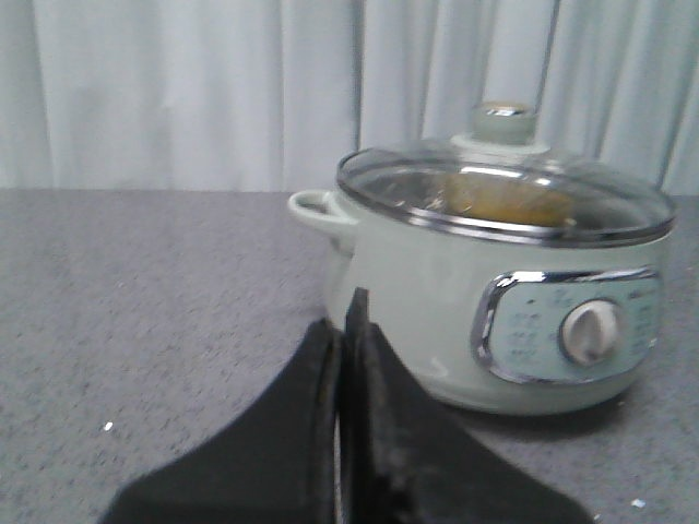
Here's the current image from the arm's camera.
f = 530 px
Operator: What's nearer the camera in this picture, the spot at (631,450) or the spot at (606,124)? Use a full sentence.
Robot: Of the spot at (606,124) and the spot at (631,450), the one nearer the lens is the spot at (631,450).
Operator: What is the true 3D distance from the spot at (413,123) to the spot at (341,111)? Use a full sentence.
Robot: The straight-line distance between the spot at (413,123) and the spot at (341,111) is 11.8 cm.
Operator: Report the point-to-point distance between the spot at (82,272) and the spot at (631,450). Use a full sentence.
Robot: Taking depth into account, the spot at (82,272) and the spot at (631,450) are 48.5 cm apart.
